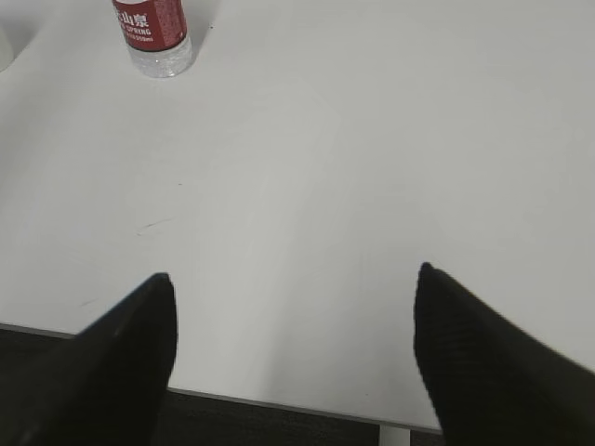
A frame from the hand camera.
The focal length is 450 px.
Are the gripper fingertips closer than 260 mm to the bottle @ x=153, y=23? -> no
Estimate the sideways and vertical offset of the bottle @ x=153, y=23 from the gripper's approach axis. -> left by 122 mm, up by 51 mm
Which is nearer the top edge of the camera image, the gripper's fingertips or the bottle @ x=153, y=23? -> the bottle @ x=153, y=23
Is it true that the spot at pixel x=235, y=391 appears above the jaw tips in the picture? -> no
